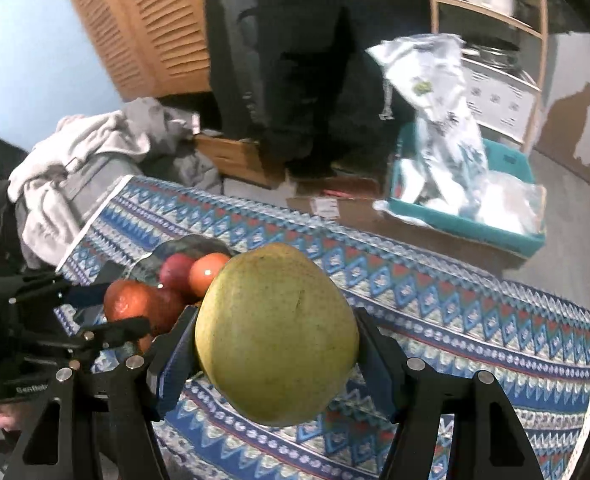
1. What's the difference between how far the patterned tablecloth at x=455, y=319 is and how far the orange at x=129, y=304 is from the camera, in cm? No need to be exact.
About 13 cm.
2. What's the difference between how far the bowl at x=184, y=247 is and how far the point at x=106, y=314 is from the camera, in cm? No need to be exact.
About 23 cm.
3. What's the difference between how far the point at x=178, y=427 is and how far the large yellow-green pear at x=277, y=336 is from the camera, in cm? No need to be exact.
About 16 cm.
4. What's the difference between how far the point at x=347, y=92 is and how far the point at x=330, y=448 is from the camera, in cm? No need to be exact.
About 28 cm.
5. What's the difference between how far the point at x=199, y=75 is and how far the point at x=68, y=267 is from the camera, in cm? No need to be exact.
About 20 cm.
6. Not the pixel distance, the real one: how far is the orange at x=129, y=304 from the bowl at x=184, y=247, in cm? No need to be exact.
Close to 24 cm.
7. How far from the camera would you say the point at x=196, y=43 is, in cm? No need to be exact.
It's 54 cm away.
